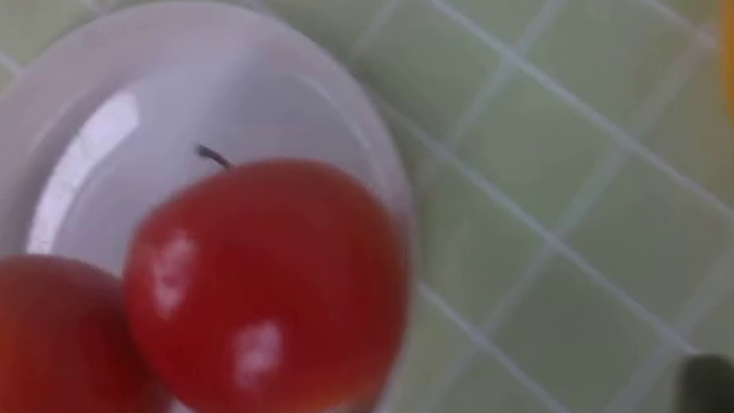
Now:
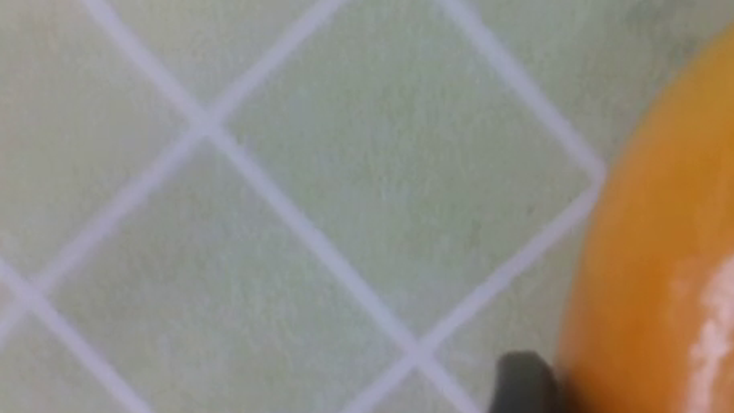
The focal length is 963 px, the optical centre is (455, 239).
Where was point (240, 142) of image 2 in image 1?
[664, 323]
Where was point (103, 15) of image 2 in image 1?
[590, 272]
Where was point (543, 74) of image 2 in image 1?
out of view
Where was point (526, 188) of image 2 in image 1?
out of view
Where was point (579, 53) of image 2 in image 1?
out of view
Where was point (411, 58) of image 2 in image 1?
out of view
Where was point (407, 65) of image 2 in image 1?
out of view
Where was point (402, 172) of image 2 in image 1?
out of view
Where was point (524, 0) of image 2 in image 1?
out of view
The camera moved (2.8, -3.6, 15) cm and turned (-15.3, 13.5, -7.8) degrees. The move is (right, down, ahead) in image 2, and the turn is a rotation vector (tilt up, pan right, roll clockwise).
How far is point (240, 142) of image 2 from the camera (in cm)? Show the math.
Same point in image 1: (664, 323)
Lens distortion: small
Without the rotation = (664, 323) rotated by (15.3, -13.5, 7.8) degrees = (439, 76)
Parallax in x = 439 − 240 = 199 px
Pixels from centre = 439 − 455 = -16 px
Depth = (focal length × move right − pixels from centre × move ahead) ÷ parallax = (963 × 2.8 − (-16) × 15) ÷ 199 = (2696.4 − (-240)) ÷ 199 = 2936.4 ÷ 199 = 14.8 cm
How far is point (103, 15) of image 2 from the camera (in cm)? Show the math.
Same point in image 1: (590, 272)
Lens distortion: small
Without the rotation = (590, 272) rotated by (15.3, -13.5, 7.8) degrees = (374, 14)
Parallax in x = 374 − 103 = 271 px
Pixels from centre = 374 − 455 = -81 px
Depth = (focal length × move right − pixels from centre × move ahead) ÷ parallax = (963 × 2.8 − (-81) × 15) ÷ 271 = (2696.4 − (-1215)) ÷ 271 = 3911.4 ÷ 271 = 14.4 cm
